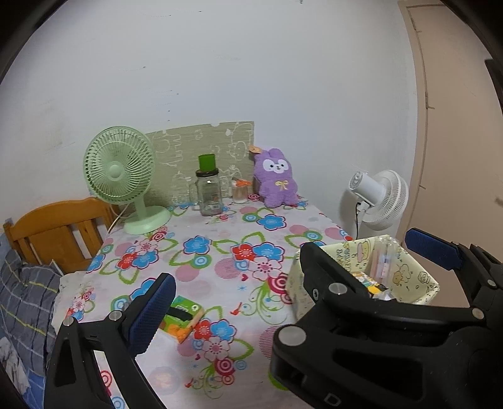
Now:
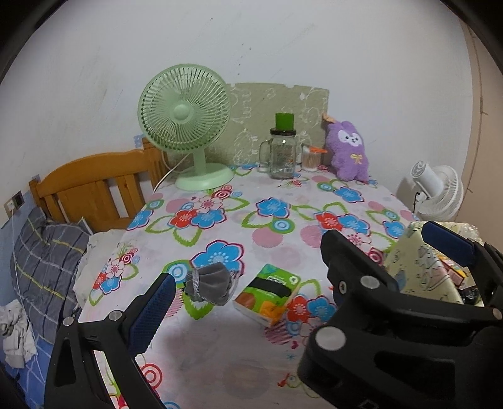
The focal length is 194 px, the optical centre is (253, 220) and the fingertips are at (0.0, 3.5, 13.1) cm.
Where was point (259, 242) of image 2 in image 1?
[180, 277]
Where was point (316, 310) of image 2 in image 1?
[217, 330]
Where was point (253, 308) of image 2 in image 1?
[164, 329]
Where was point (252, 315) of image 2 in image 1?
[166, 334]
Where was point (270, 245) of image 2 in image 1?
[188, 280]
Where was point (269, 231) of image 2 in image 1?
[190, 267]
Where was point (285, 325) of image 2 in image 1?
[191, 342]
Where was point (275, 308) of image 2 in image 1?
[179, 329]
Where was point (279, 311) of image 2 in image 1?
[183, 332]
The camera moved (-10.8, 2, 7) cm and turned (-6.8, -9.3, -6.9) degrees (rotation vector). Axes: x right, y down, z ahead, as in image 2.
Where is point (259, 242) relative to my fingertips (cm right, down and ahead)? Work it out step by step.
Match in image 1: (180, 277)
Lens distortion: too large to triangulate
Depth ≈ 32.5 cm
Right of the camera = (x - centre x) × depth / focal length = (259 - 253) × 32.5 / 194 = 1.0 cm
Down from the camera = (y - centre y) × depth / focal length = (242 - 220) × 32.5 / 194 = 3.7 cm
Offset = (right, down, depth) - fingertips = (1.0, 3.7, 32.5) - (0.0, 3.5, 13.1) = (1.0, 0.2, 19.4) cm
Between the fingers? no
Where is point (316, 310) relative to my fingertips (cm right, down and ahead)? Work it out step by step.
Match in image 1: (217, 330)
Lens distortion: too large to triangulate
Depth ≈ 21.6 cm
Right of the camera ≈ 7.8 cm
Down from the camera ≈ 11.3 cm
Offset = (right, down, depth) - fingertips = (7.8, 11.3, 21.6) - (0.0, 3.5, 13.1) = (7.8, 7.8, 8.5) cm
Between the fingers? no
